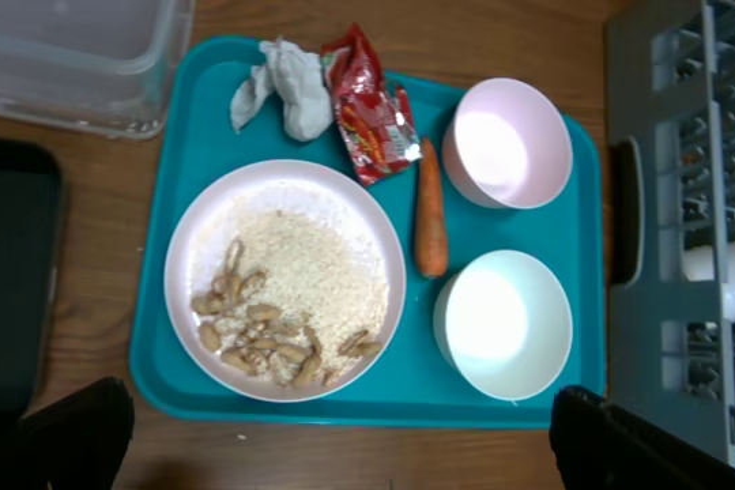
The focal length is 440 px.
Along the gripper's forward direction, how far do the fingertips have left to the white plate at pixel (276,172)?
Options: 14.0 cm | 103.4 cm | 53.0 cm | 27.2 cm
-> 27.2 cm
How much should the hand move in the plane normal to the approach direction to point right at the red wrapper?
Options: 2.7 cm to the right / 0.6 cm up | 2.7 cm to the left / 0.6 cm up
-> 2.7 cm to the right / 0.6 cm up
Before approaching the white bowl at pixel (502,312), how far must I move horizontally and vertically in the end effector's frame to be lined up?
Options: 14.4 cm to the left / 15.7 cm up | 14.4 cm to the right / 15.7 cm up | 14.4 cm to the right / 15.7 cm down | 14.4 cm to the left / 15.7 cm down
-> 14.4 cm to the right / 15.7 cm down
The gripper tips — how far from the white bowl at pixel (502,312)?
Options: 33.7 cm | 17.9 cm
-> 33.7 cm
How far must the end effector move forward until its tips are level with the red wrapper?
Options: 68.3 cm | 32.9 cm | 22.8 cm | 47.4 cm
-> 32.9 cm
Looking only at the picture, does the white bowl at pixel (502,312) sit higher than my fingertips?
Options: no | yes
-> yes
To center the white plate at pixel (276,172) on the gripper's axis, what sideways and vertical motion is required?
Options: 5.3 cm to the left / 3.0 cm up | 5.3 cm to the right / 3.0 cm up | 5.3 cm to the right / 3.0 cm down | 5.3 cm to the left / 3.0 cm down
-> 5.3 cm to the left / 3.0 cm down
